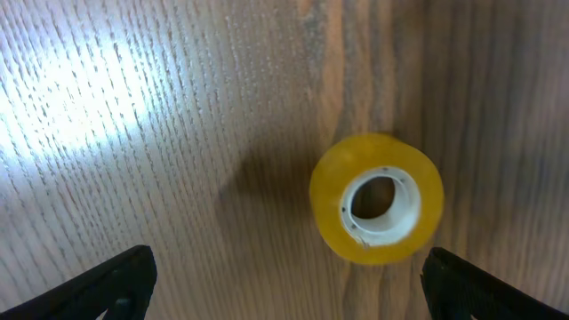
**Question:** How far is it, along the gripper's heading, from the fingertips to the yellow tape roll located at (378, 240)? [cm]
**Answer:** About 2.6 cm along the axis.

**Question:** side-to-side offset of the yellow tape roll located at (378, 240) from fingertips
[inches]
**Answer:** It comes to 1.6 in right.

